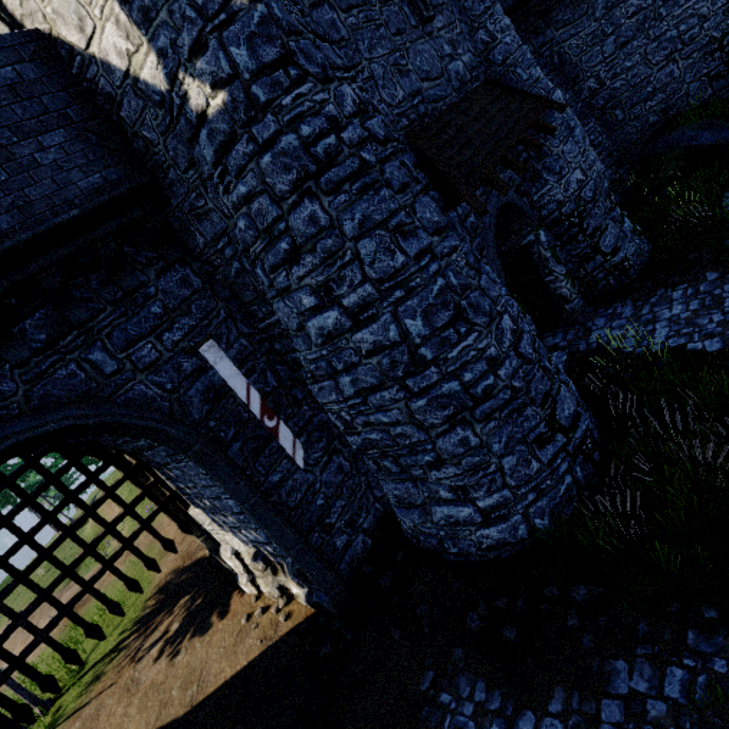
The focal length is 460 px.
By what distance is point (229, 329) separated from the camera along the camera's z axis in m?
8.96

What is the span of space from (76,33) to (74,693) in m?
16.5

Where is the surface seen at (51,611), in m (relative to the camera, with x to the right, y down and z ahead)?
(-16.72, 13.22, 23.86)

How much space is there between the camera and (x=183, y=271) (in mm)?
8557

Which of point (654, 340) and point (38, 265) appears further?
point (654, 340)

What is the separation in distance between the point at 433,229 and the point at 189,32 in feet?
13.5

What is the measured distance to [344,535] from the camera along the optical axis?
9838mm

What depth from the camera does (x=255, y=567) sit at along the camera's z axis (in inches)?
419

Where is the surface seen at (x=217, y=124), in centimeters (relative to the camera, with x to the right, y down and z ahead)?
(-205, -333, 652)

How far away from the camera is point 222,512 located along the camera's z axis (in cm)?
992

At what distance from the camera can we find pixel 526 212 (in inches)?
460

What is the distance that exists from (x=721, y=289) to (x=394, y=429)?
8.44 m

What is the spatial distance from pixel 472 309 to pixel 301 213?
2899mm

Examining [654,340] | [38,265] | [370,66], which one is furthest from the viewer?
[654,340]

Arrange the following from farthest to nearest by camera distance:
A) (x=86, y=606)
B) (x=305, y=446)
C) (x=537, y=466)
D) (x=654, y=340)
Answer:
1. (x=86, y=606)
2. (x=654, y=340)
3. (x=305, y=446)
4. (x=537, y=466)

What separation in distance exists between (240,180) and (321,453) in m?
5.60

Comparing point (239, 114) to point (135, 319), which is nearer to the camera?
point (239, 114)

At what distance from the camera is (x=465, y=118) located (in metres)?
9.53

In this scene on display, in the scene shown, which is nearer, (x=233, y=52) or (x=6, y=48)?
(x=233, y=52)

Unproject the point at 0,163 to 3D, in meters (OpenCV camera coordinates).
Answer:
(-5.08, -2.80, 6.48)

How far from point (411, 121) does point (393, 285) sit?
4078 mm

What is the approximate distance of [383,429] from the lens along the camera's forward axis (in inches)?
314

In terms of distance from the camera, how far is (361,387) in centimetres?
752
